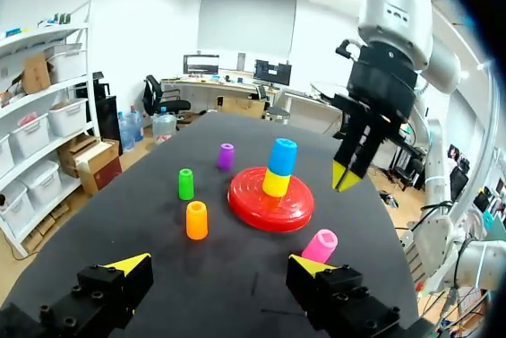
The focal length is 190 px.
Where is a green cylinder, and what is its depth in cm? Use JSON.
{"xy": [185, 174], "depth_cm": 33.1}
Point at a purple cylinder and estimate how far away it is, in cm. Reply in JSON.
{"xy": [226, 160], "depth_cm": 45.0}
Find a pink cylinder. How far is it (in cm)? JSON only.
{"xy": [323, 243], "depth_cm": 22.4}
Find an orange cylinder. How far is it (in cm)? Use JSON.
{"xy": [196, 214], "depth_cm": 25.6}
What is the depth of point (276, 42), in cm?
235.6
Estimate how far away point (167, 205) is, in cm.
33.7
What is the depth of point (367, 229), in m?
0.319
